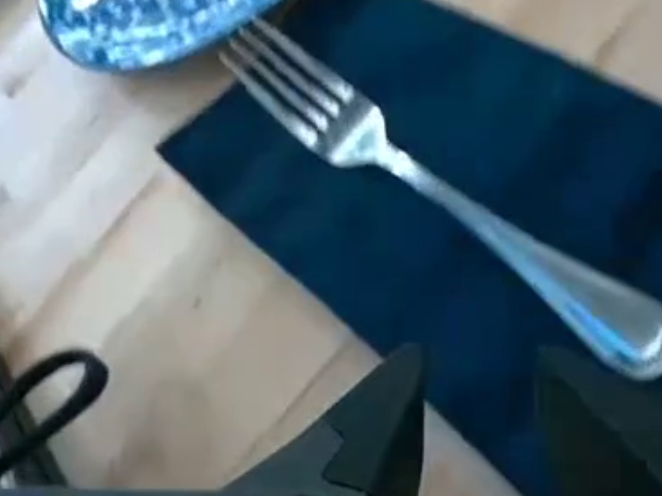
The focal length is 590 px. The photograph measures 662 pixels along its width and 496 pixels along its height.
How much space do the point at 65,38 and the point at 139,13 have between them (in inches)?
1.55

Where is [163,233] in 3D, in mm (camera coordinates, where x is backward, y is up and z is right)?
(-267, 6, -71)

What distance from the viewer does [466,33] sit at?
0.718 feet

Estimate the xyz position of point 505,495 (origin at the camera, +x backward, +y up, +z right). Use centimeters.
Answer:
(-16.1, -7.2, 5.1)

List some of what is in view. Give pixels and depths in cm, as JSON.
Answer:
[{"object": "silver fork", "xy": [588, 305], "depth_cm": 16.0}]

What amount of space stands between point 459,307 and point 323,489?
0.421ft

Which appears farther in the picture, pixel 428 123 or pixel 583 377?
pixel 428 123

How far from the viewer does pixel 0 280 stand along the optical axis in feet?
1.018

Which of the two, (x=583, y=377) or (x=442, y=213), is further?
(x=442, y=213)

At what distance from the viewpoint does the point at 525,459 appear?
15.4 centimetres

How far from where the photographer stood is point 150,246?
0.880 feet

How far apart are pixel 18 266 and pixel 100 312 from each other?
2.65 inches

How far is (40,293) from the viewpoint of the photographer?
0.959 ft

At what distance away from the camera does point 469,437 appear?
0.538 ft

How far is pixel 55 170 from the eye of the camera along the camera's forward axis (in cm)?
32.2

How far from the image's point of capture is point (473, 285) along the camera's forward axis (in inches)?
7.03

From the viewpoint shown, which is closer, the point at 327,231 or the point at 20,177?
the point at 327,231

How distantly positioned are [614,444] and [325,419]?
0.117ft
